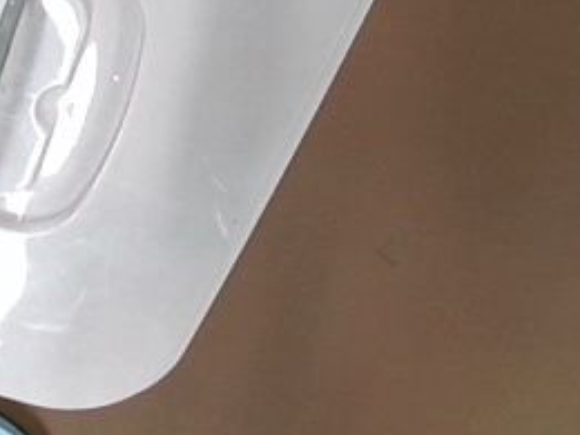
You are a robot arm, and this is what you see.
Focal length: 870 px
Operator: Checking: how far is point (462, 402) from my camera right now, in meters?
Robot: 0.657 m
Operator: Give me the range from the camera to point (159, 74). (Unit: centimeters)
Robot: 33.2 cm
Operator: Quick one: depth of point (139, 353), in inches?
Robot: 16.0 in
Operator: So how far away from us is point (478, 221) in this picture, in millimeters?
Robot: 566 mm
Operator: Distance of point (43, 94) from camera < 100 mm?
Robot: nope
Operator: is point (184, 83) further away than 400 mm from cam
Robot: nope
